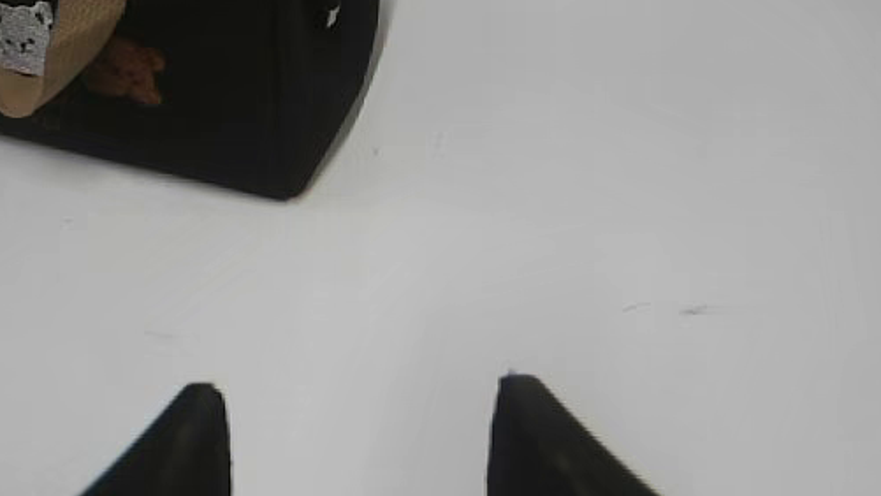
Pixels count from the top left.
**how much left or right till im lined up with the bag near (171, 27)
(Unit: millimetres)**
Roughly 76mm left for the bag near (171, 27).

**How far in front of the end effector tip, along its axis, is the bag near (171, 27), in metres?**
Roughly 0.274m ahead of the tips.

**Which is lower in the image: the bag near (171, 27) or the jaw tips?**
The jaw tips are lower in the image.

